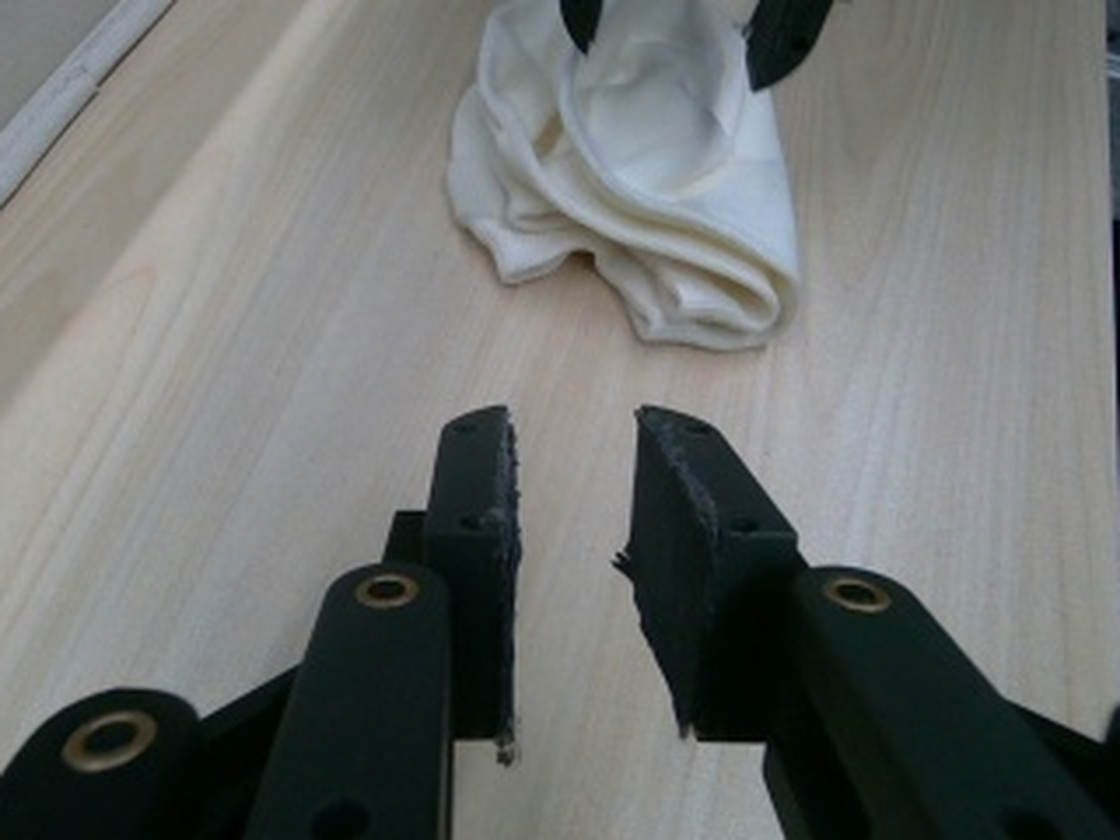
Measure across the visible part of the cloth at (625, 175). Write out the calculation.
Real size ≈ 8.5 cm
Edges: (449, 175), (785, 175)
Apparent size = 785 − 449 = 336 px
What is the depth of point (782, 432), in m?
0.178
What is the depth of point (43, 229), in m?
0.193
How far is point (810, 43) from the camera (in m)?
0.153
